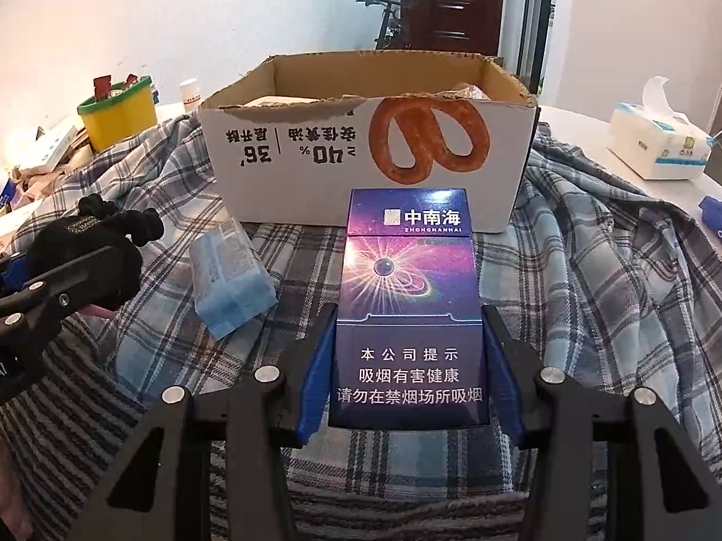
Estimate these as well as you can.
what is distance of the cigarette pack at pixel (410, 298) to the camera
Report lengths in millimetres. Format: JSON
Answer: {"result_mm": 108}
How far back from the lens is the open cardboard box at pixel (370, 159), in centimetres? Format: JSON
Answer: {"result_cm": 19.0}
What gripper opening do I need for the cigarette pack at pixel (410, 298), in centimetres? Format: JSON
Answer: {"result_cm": 4.8}
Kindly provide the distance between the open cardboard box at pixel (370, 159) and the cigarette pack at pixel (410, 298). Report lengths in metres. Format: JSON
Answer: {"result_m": 0.106}
